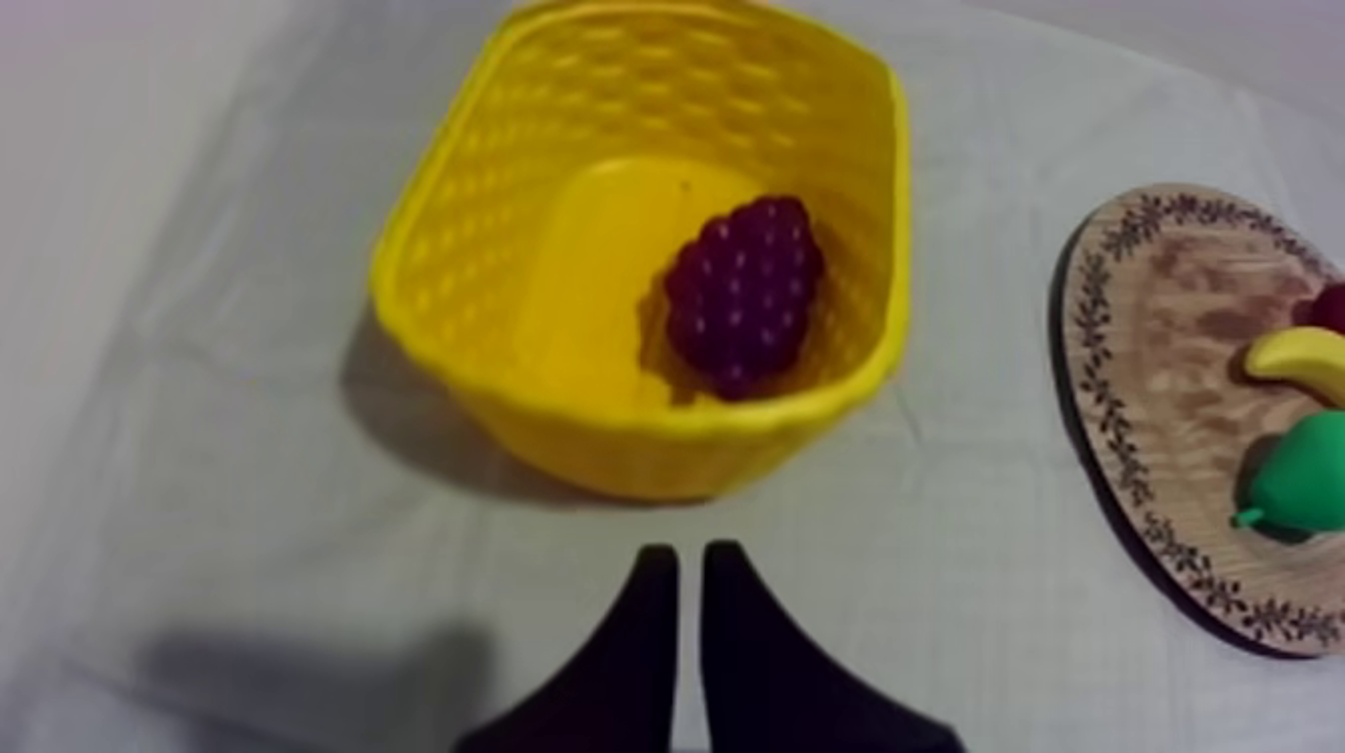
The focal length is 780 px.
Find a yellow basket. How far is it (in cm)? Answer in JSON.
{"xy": [601, 431], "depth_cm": 23.8}
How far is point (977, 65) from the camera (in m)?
0.49
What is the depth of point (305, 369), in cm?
36.3
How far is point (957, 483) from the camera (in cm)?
34.5
